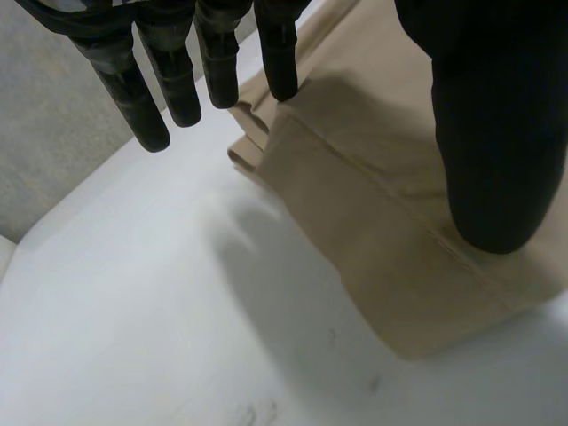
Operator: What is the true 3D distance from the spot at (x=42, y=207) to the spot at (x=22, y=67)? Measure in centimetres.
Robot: 22.1
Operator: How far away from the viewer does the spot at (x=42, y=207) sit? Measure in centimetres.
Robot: 58.6
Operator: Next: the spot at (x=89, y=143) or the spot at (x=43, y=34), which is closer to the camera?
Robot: spot at (x=43, y=34)
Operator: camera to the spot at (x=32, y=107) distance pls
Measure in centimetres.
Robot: 52.7
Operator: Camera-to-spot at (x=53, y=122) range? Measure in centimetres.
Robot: 54.6
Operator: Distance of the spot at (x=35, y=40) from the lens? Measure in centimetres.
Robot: 49.8
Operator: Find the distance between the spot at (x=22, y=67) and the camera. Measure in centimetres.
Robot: 50.3
